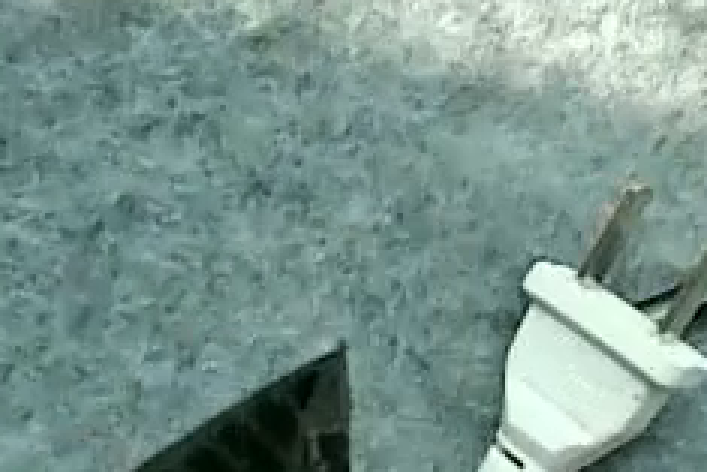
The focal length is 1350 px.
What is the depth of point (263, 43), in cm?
17.5
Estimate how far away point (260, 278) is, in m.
0.175
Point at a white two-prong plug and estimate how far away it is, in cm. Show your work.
Location: (597, 365)
Endpoints: (524, 320), (636, 438)
Size in the image = sqrt((636 - 524)^2 + (438 - 320)^2) = 163 px
Real size: about 2.0 cm
Depth = focal length * real size / size in the image = 1350 * 2.0 / 163 = 16.6 cm
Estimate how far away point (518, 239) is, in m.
0.179
